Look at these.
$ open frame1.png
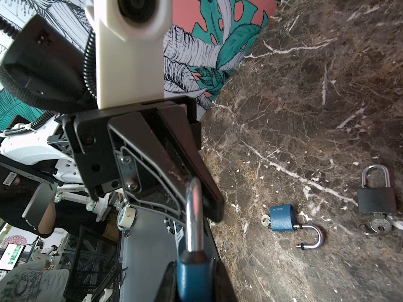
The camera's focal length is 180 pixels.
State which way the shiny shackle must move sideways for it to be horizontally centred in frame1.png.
left
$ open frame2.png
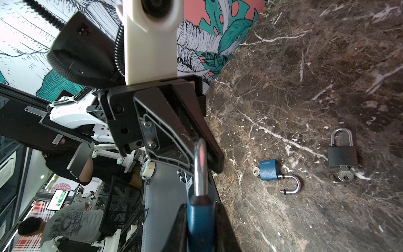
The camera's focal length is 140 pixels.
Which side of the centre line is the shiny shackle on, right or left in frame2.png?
right
